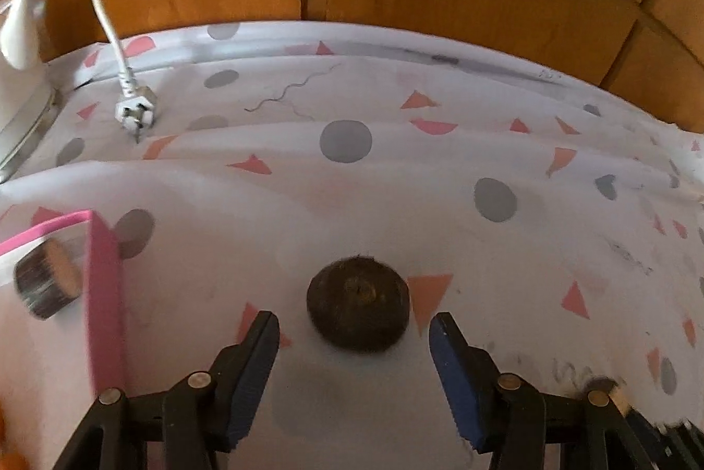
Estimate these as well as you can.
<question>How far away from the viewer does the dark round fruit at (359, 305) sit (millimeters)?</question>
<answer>124 mm.</answer>
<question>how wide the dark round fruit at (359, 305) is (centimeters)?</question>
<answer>4.2 cm.</answer>
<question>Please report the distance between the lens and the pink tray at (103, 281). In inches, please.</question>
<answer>4.4 in.</answer>
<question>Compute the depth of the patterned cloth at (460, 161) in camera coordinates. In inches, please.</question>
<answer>7.6 in.</answer>
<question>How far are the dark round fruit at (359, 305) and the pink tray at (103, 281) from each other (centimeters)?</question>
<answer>11.6 cm.</answer>
